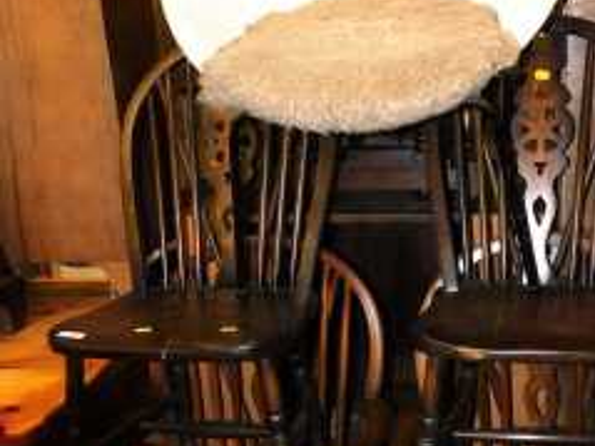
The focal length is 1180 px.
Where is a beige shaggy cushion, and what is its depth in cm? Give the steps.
Location: (359, 61)
Edges: (202, 80), (516, 43)
Size in the image = √((516 - 202)² + (80 - 43)²) = 316 px
Real size ≈ 43.9 cm
Depth = focal length · real size / size in the image = 1180 · 43.9 / 316 = 163.9 cm
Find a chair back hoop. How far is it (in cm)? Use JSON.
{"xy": [553, 168], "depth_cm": 187.6}
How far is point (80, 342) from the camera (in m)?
1.70
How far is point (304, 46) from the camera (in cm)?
166.0
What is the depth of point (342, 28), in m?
1.66
